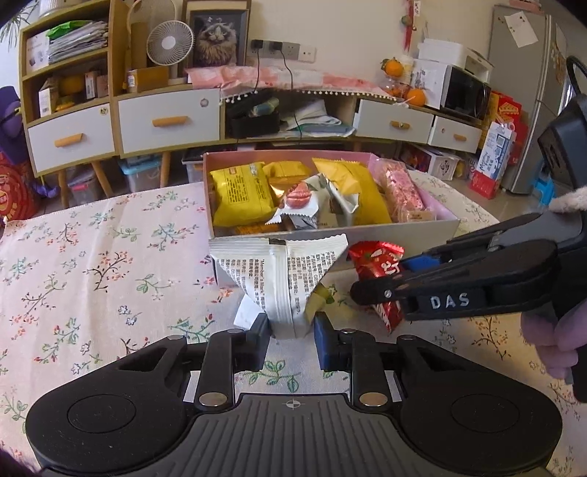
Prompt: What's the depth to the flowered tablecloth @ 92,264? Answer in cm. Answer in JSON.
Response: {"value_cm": 21.5}

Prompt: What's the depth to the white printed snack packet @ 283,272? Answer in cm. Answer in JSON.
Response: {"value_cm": 13.7}

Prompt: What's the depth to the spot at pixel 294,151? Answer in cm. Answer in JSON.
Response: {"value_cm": 35.8}

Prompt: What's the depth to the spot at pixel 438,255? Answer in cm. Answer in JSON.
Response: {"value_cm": 18.6}

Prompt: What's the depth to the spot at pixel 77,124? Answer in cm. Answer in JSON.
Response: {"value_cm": 64.3}

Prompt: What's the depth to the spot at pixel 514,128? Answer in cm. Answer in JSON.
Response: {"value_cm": 111.6}

